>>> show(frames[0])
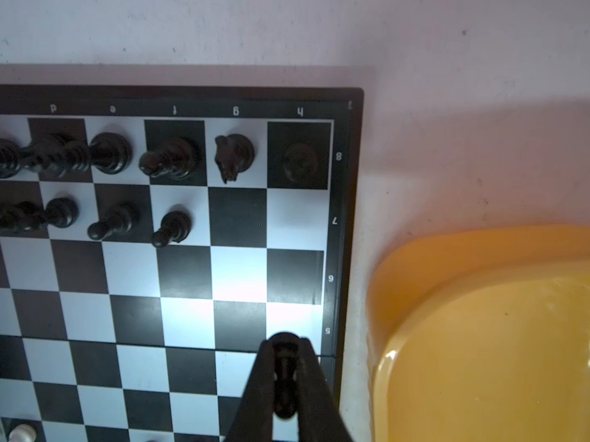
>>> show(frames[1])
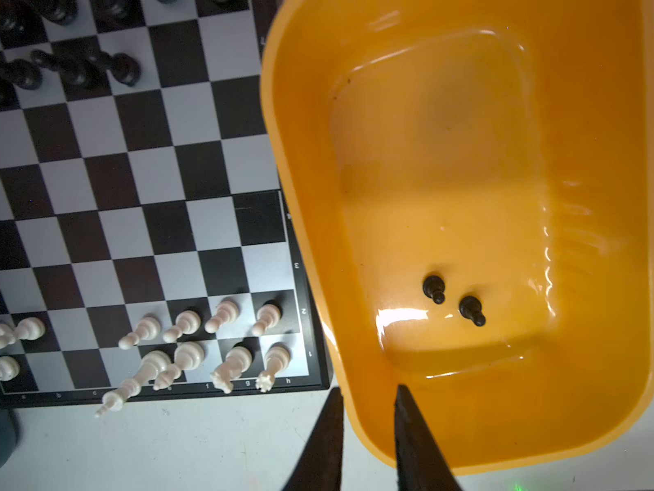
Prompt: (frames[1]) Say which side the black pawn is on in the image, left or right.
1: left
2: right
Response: 2

